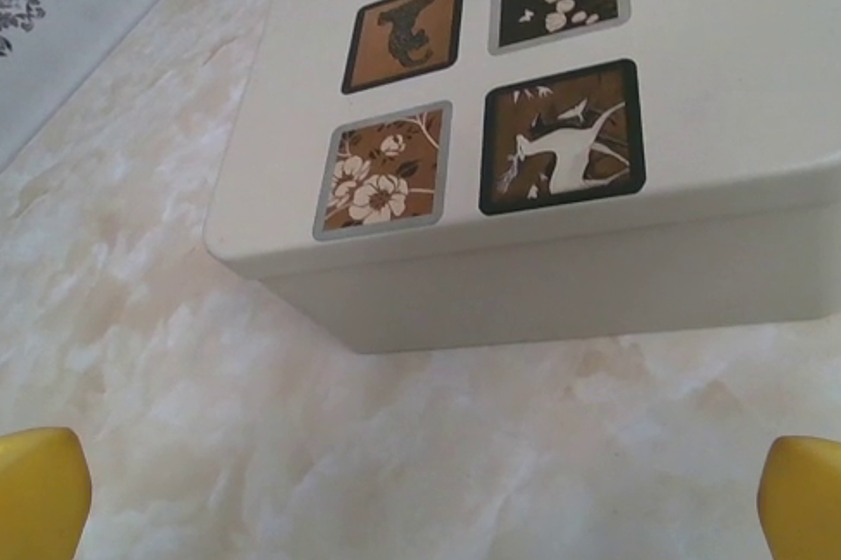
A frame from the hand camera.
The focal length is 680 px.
Operator: How far must I push the gripper forward so the fingertips line up with the white box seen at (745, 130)? A rough figure will do. Use a full sentence.
Robot: The axial distance from the jaws to the white box is 7 cm.
Operator: Please give the horizontal and the vertical move that line up the jaws with the white box. A rough figure will do. Use a full sentence.
Robot: In the plane normal to the approach direction, the tool must move to align with the white box by 7 cm to the right and 3 cm up.
